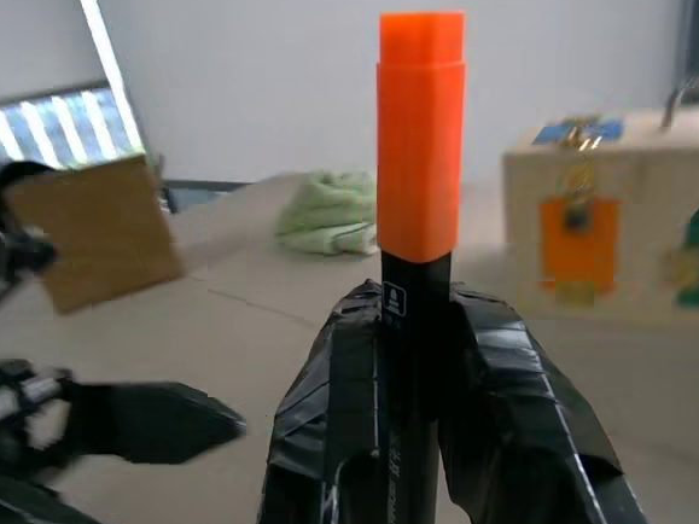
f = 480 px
* **the spot at pixel (388, 117) camera depth:** 6.7 centimetres.
* **nearer to lens (the spot at pixel (407, 308) / the spot at pixel (692, 181)):** The spot at pixel (407, 308).
* **the spot at pixel (4, 258) z distance from camera:** 17.7 centimetres.
* **Distance (the spot at pixel (692, 181), the spot at pixel (407, 308)):** 27.1 centimetres.
